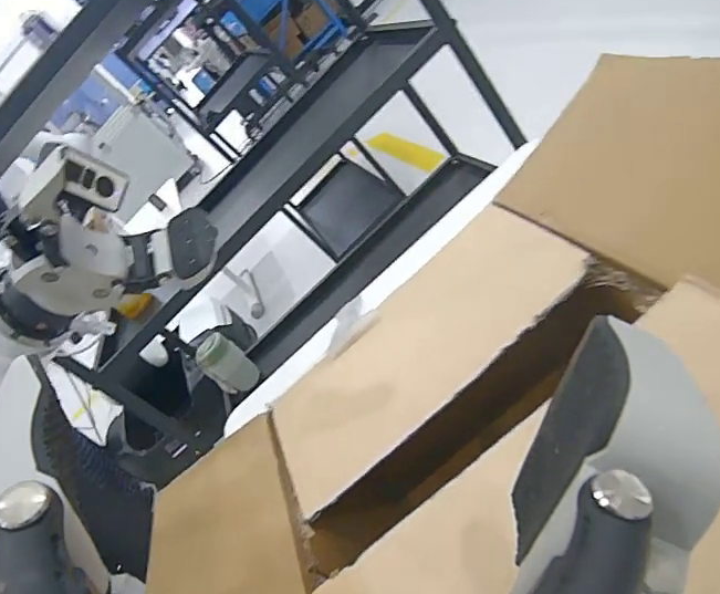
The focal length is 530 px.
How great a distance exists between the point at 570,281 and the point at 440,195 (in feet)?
2.848

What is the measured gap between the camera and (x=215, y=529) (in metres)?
0.353

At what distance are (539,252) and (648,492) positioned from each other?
0.836 feet

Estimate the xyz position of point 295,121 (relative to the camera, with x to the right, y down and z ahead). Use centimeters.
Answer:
(-11.7, -31.9, 96.9)

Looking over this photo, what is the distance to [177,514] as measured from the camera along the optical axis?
39.2 cm

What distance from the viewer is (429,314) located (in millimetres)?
350

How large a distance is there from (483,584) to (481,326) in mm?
135

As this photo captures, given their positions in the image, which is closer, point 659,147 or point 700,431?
point 700,431

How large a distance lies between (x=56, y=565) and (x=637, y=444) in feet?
0.268

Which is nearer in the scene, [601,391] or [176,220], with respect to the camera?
[601,391]

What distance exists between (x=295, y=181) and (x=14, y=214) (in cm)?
47.0

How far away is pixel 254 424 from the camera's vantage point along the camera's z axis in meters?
0.409

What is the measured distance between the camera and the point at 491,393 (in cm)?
30.4

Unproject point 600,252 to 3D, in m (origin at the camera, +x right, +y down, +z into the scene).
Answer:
(0.129, -0.023, 0.290)

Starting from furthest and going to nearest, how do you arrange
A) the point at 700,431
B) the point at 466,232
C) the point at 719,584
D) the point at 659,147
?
the point at 466,232, the point at 659,147, the point at 719,584, the point at 700,431

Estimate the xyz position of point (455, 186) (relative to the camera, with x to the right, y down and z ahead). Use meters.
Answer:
(0.197, -0.226, 1.113)

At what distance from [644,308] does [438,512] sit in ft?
0.464

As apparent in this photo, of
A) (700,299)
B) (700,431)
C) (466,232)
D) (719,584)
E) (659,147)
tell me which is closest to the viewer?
(700,431)

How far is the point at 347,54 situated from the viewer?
96.2cm

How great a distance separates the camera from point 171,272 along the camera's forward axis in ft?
1.247

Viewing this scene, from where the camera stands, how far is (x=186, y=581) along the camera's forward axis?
0.336m

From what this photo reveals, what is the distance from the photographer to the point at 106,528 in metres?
0.904

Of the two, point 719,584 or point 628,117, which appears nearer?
point 719,584
